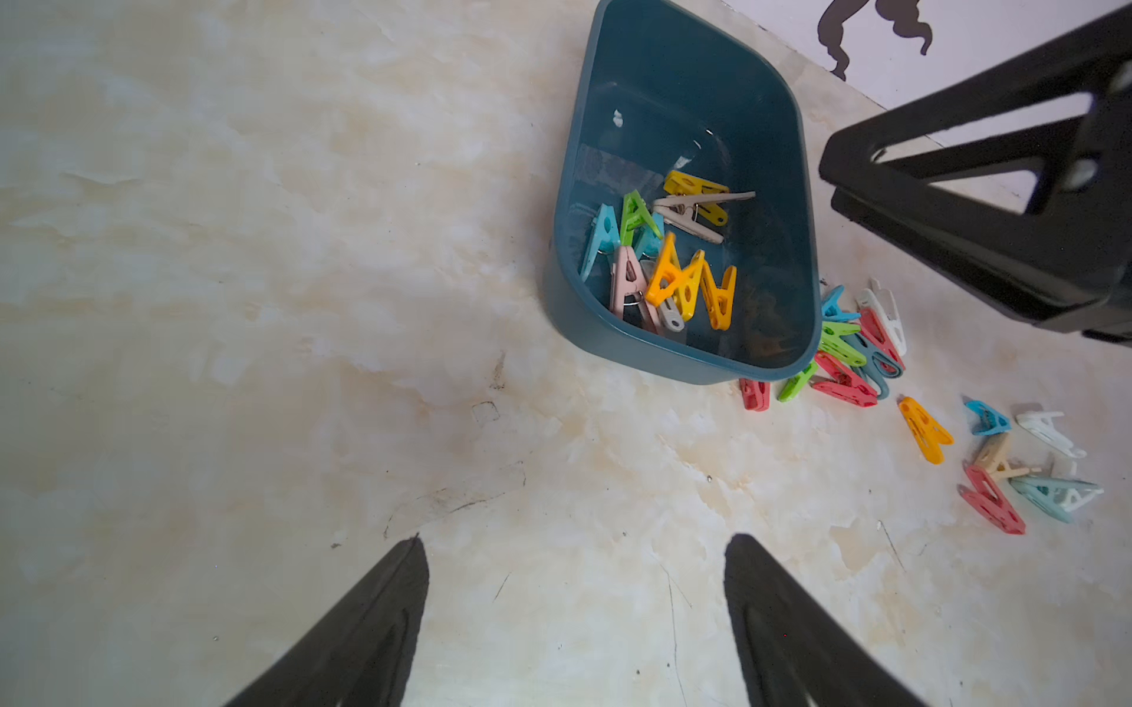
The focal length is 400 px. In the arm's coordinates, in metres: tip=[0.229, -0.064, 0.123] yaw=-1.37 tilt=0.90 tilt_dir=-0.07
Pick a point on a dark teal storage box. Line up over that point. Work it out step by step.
Dark teal storage box: at (685, 104)
Going straight down, the gripper lands at: (493, 540)
Gap right in the image ≈ 0.133 m
Gap up in the image ≈ 0.303 m
Image right, in the arm's axes = (cos(yaw), sin(yaw)) = (cos(-1.37), sin(-1.37)) = (0.199, -0.980)
Image up, in the arm's axes = (-sin(yaw), cos(yaw)) = (0.980, 0.199)
Move = gap right × image right + gap up × image up = 0.133 × (0.199, -0.980) + 0.303 × (0.980, 0.199) = (0.323, -0.070) m
Goal = tip + move = (0.229, -0.064) + (0.323, -0.070) = (0.552, -0.134) m
Distance to move = √(0.323² + (-0.070)²) = 0.330 m
Lined up to begin with (within 0.02 m)? 0.330 ≥ 0.02, so no
